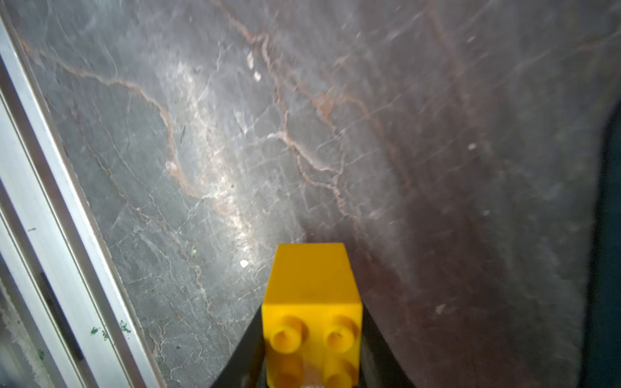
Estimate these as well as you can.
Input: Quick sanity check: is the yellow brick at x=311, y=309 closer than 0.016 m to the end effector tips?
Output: no
